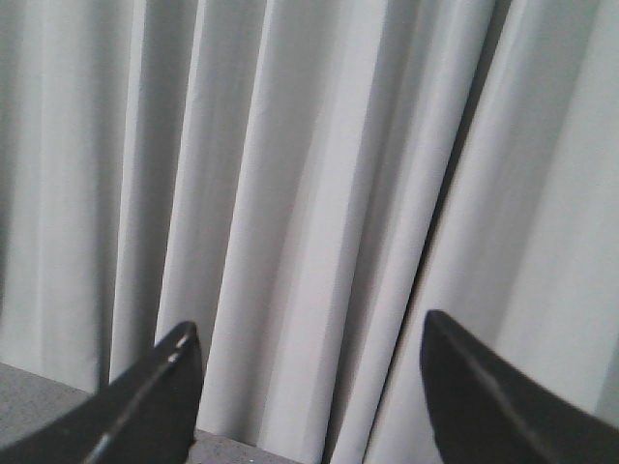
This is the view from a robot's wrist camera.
Let me know the depth of the spot at pixel (x=336, y=403). (in millimeters) Number only. -> 647
How far back from the lens is the spot at pixel (x=121, y=290) in millimeters? Number only. -> 685
How far is the spot at pixel (x=281, y=216) from me, looking through this camera in millimeters? Number only. -> 641
From where the camera sits, does the spot at pixel (x=80, y=282) lie nearer than the spot at pixel (x=576, y=335)? -> no
Let me know the depth of the spot at pixel (x=137, y=304). (in millimeters) Number only. -> 707
I'm wondering how far the spot at pixel (x=336, y=403) is from the spot at pixel (x=137, y=304). (in millimeters) Number only. -> 321
Let me know the depth of the spot at pixel (x=222, y=169). (in millimeters) Number only. -> 659
